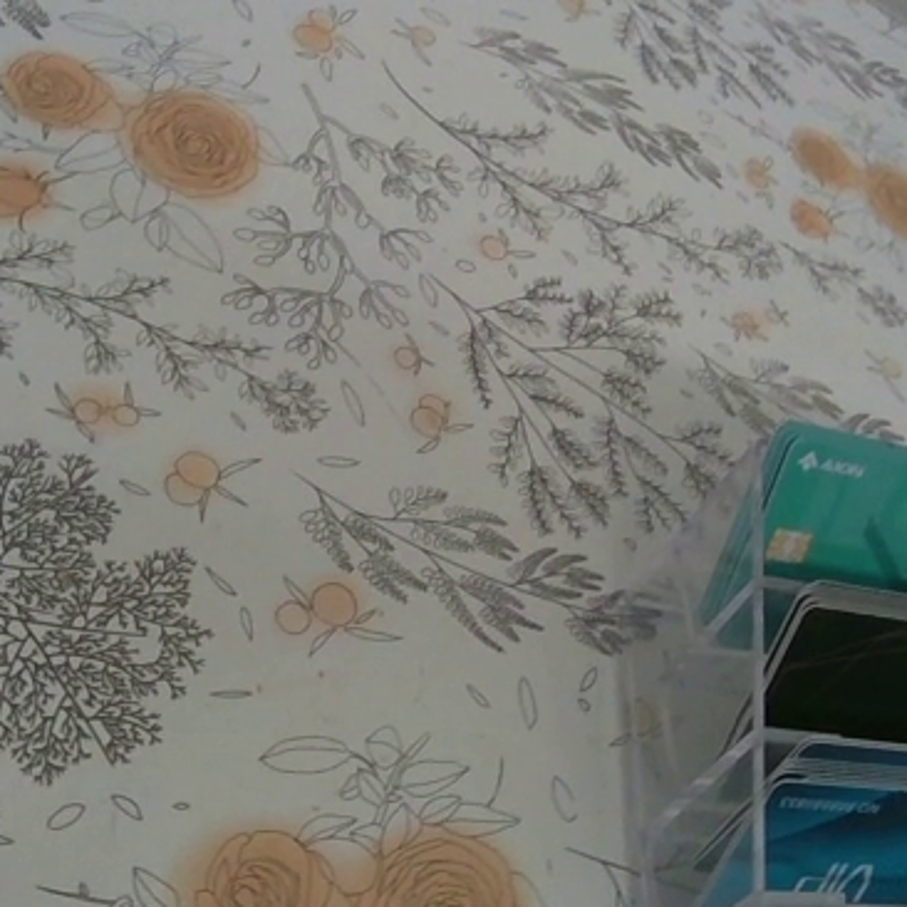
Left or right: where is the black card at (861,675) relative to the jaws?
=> right
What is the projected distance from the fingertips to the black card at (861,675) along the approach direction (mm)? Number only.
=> 112
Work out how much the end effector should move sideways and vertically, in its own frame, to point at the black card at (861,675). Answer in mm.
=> 99 to the right / 81 down
